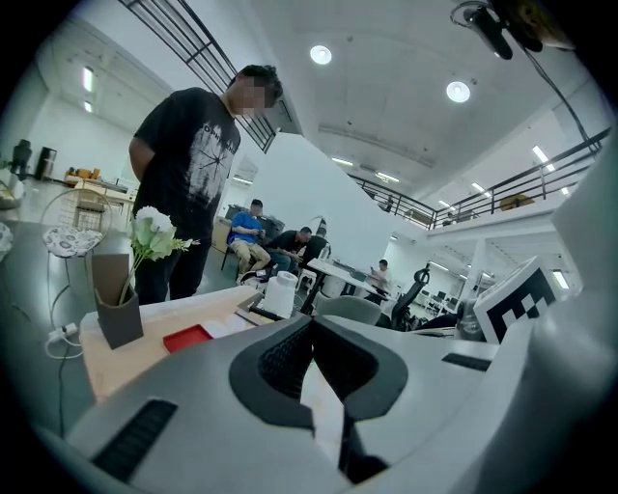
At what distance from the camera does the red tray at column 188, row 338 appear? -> Its depth is about 0.24 metres.
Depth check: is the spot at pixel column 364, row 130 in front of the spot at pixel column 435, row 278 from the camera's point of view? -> Yes
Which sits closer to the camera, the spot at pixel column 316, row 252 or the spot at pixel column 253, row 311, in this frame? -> It looks like the spot at pixel column 253, row 311 is nearer.
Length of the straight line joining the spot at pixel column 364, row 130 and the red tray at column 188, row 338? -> 6.66 metres
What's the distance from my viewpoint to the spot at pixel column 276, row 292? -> The spot at pixel column 276, row 292 sits about 0.45 metres away.
